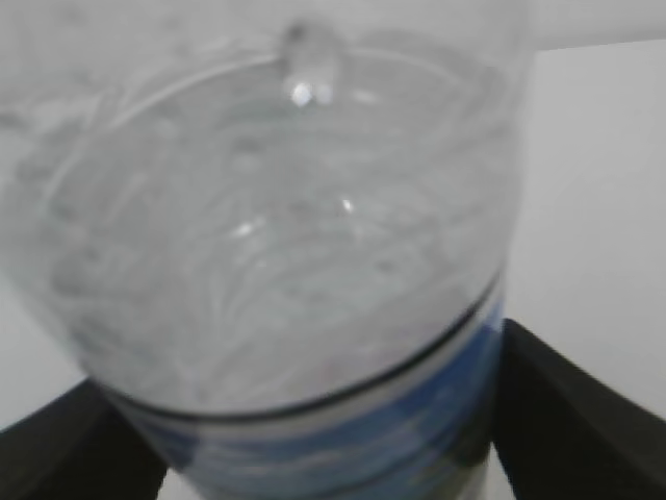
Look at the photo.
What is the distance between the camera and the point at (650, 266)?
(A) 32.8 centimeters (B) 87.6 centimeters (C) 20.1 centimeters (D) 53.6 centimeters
C
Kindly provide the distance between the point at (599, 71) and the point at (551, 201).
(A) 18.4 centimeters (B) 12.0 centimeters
B
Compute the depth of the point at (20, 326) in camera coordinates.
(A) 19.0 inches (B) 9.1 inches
B
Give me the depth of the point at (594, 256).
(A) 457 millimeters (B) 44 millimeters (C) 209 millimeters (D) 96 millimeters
C
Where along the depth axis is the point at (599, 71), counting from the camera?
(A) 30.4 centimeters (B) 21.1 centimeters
A
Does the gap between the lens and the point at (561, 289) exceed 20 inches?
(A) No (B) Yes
A
